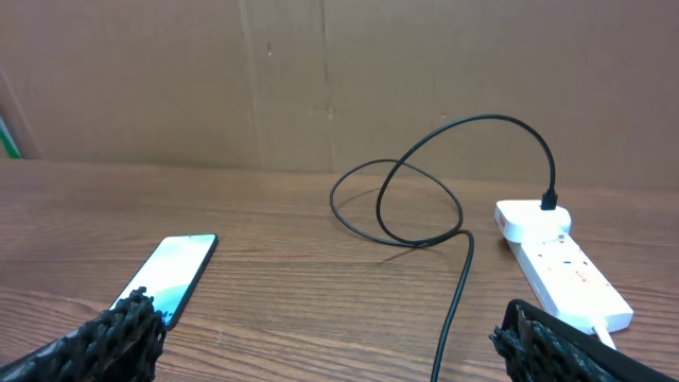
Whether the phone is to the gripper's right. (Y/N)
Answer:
N
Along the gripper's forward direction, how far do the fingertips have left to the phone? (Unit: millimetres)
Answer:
242 mm
